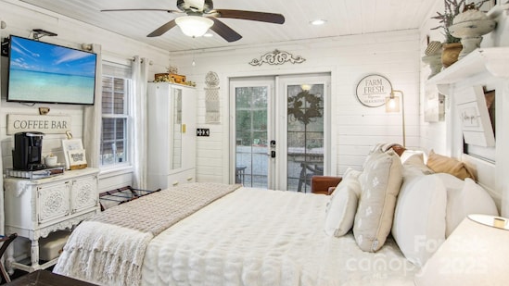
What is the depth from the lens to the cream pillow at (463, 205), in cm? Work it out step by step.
Opposite edges: (446, 174), (446, 237)
Physical size across the line of sight ~ 27.2 cm
Apparent size = 237 - 174 = 63 px
Focal length ~ 350 px
Distance from the camera = focal length * physical size / apparent size = 350 * 27.2 / 63 = 151.1 cm
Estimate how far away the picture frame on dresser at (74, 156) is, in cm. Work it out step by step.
Opposite edges: (72, 138), (76, 169)
Physical size across the line of sight ~ 31.8 cm
Apparent size = sqrt((76 - 72)**2 + (169 - 138)**2) = 31 px
Distance from the camera = focal length * physical size / apparent size = 350 * 31.8 / 31 = 359.0 cm
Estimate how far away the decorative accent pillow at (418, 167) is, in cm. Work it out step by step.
Opposite edges: (403, 177), (431, 171)
Physical size across the line of sight ~ 17.5 cm
Apparent size = sqrt((431 - 403)**2 + (177 - 171)**2) = 29 px
Distance from the camera = focal length * physical size / apparent size = 350 * 17.5 / 29 = 211.2 cm
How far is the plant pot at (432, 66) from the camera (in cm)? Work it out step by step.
Opposite edges: (429, 55), (429, 78)
Physical size across the line of sight ~ 14.8 cm
Apparent size = 78 - 55 = 23 px
Distance from the camera = focal length * physical size / apparent size = 350 * 14.8 / 23 = 225.2 cm
